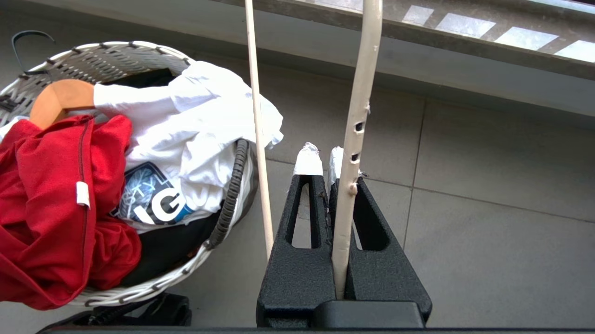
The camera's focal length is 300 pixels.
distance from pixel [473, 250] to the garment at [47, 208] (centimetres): 79.2
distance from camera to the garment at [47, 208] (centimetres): 29.9
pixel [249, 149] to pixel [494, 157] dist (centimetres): 64.4
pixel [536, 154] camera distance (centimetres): 73.3
